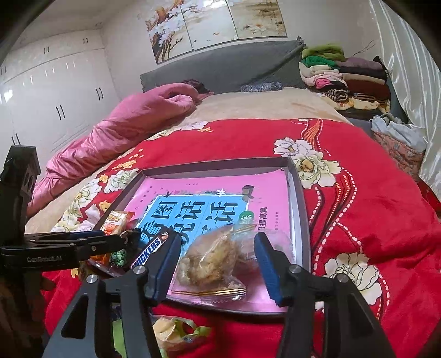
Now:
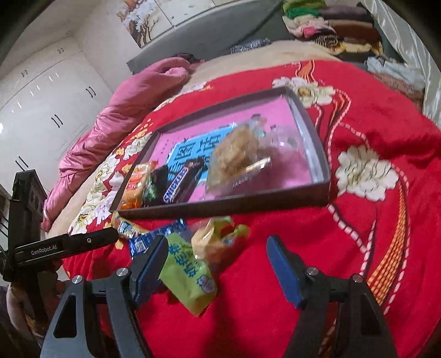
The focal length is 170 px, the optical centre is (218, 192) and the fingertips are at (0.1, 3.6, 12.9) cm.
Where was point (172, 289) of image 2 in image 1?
out of view
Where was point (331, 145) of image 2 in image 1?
[321, 251]
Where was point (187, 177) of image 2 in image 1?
[160, 250]
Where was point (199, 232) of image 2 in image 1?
[161, 322]
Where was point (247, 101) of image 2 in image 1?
[243, 167]
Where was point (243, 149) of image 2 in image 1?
[219, 267]
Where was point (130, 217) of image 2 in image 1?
[96, 271]
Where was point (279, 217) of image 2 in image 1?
[247, 329]
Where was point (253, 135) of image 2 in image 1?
[235, 245]
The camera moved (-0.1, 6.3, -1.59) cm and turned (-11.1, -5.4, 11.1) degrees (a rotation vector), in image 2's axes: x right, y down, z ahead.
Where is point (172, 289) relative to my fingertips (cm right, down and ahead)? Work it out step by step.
In image 1: out of view, so can't triangulate
Depth ~ 12.4 cm
Right of the camera ~ -3.9 cm
Down from the camera ~ 8.2 cm
Offset = (right, down, depth) - fingertips = (-3.9, 8.2, 12.4) - (0.1, 3.6, 12.9) = (-4.0, 4.6, -0.5) cm
Would closing now pinch that exact spot? no
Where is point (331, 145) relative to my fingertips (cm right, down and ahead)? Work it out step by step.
In image 1: (321, 251)
Lens distortion: too large to triangulate
Depth ~ 15.4 cm
Right of the camera ~ 12.6 cm
Down from the camera ~ -5.3 cm
Offset = (right, down, depth) - fingertips = (12.6, -5.3, 15.4) - (0.1, 3.6, 12.9) = (12.5, -8.9, 2.5) cm
Would closing now pinch that exact spot? no
